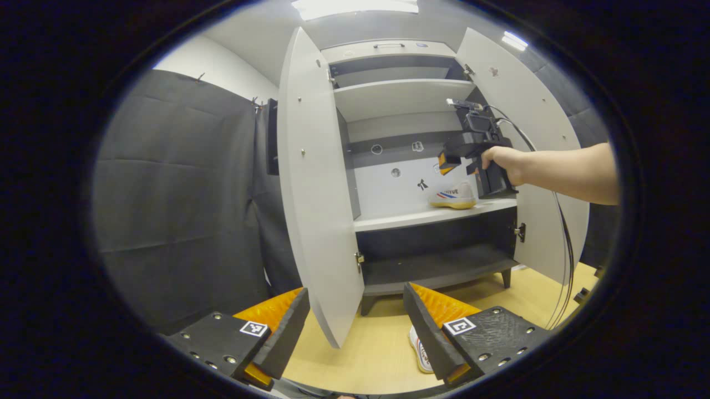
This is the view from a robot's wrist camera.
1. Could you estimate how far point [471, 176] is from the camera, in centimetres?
Close to 58.5 cm.
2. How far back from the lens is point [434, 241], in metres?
Point [434, 241] sits about 0.607 m away.
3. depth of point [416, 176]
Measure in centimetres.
That's 63.6 cm.
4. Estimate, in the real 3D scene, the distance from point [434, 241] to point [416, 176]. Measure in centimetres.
Just about 29.0 cm.
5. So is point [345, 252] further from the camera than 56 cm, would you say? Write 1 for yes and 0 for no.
0
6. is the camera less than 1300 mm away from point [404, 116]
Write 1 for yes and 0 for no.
1
